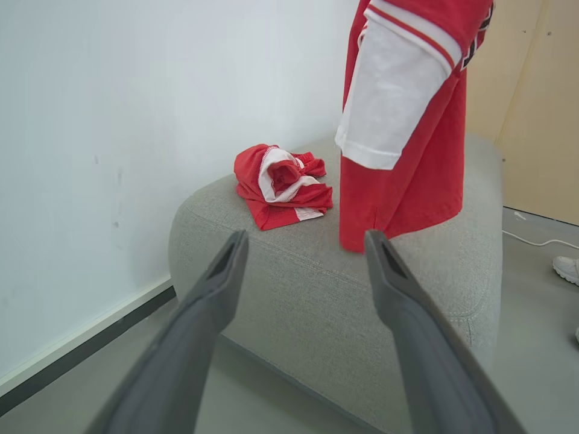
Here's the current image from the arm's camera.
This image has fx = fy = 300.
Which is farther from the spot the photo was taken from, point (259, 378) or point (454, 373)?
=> point (259, 378)
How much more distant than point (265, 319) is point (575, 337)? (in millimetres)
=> ~234 mm
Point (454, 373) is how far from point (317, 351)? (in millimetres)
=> ~386 mm
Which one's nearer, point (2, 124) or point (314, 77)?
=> point (2, 124)
